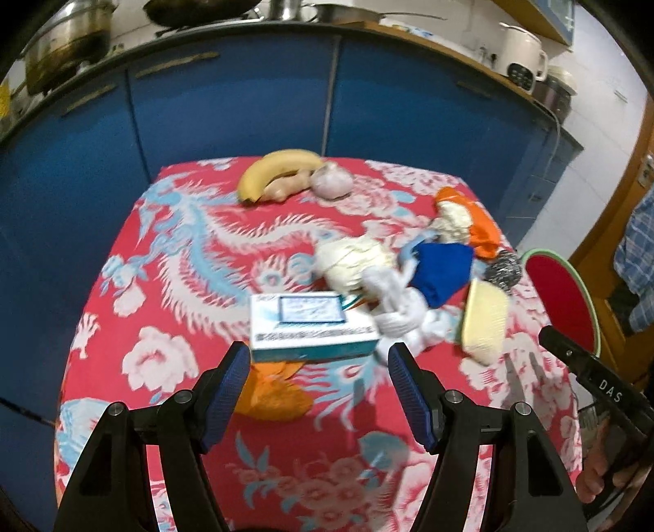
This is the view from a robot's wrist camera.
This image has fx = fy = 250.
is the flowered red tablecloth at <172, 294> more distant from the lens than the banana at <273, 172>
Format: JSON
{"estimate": false}

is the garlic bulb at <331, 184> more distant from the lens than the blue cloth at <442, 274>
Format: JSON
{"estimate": true}

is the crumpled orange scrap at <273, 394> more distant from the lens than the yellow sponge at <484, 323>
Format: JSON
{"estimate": false}

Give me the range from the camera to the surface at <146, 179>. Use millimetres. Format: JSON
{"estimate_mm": 398}

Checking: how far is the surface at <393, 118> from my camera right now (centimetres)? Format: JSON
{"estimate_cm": 45.6}

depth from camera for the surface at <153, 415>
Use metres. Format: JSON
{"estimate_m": 0.063}

